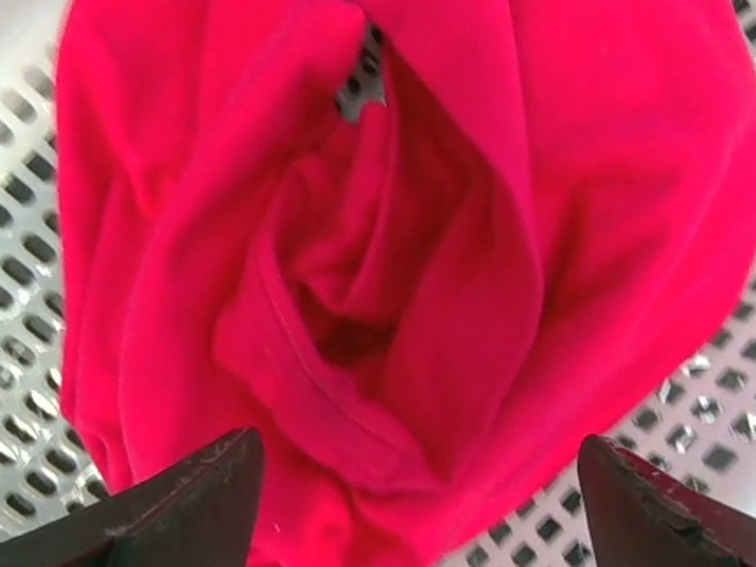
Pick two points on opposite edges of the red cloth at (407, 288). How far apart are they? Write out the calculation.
Actual size ~ 18.2 cm
Opposite edges: (67, 288), (739, 288)
Apparent size = 739 - 67 = 672 px
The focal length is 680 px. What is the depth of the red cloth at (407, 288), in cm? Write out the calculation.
Distance = focal length * actual size / apparent size = 680 * 18.2 / 672 = 18.4 cm
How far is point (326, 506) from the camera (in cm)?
18.6
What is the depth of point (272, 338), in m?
0.159
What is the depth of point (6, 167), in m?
0.202
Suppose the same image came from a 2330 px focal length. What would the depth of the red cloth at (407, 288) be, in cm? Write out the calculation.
Distance = focal length * actual size / apparent size = 2330 * 18.2 / 672 = 63.1 cm
